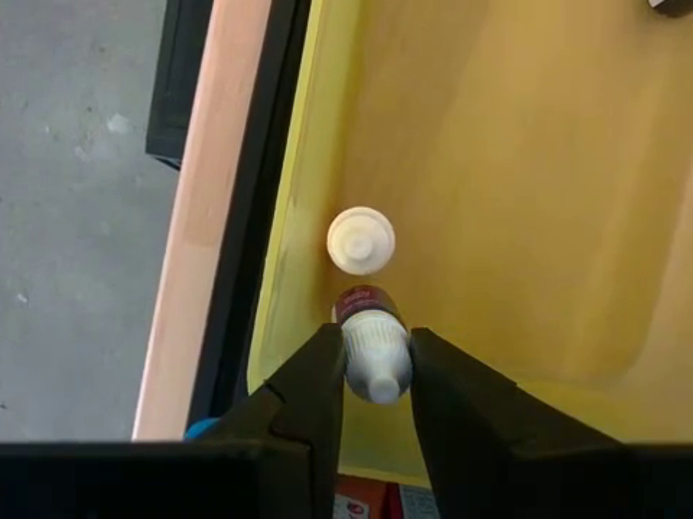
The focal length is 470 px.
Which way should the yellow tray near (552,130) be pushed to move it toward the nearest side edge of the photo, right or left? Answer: right
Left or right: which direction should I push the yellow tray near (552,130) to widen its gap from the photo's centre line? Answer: right
